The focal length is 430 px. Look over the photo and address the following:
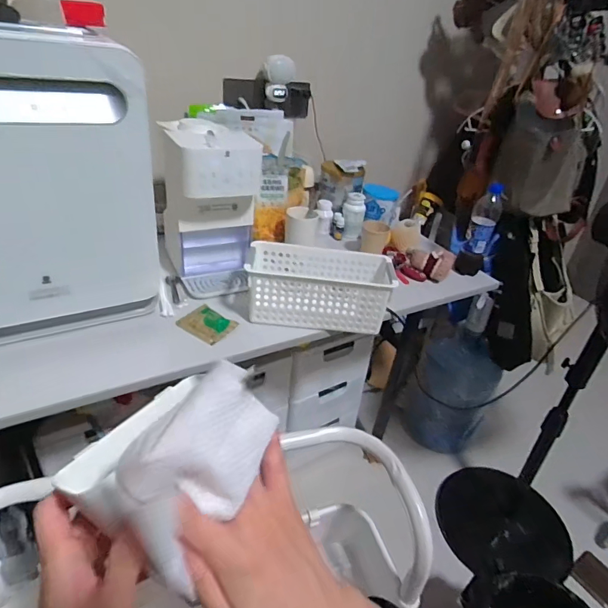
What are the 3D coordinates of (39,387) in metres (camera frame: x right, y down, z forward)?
(-0.387, 0.123, 0.640)

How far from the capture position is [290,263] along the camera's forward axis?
2.829 ft

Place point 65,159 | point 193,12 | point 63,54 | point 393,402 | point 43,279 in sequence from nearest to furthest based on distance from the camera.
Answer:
point 63,54
point 65,159
point 43,279
point 193,12
point 393,402

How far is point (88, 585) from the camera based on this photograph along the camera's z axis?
245 mm

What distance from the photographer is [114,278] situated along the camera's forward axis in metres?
0.700

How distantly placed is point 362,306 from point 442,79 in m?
0.900

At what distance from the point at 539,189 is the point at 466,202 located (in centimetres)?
19.1

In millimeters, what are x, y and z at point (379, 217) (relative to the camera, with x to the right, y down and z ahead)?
(206, -234, 1151)

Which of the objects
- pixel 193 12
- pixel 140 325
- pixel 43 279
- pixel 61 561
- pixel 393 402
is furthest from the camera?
pixel 393 402

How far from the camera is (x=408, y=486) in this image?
41.4cm

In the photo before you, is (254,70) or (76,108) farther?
(254,70)

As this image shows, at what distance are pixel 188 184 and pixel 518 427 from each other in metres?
1.180

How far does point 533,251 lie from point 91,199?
113.4cm

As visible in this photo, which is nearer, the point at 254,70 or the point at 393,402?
the point at 254,70

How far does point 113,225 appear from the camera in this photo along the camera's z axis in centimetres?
66.4

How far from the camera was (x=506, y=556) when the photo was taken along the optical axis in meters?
1.257

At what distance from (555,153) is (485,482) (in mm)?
968

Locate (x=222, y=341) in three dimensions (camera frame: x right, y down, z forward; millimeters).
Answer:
(-142, 65, 756)

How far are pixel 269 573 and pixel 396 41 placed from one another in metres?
1.433

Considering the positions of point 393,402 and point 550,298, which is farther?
point 393,402

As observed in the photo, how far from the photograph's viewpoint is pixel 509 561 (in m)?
1.248

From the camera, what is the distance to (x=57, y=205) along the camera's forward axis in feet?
2.020

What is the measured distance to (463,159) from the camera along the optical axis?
1.243 m
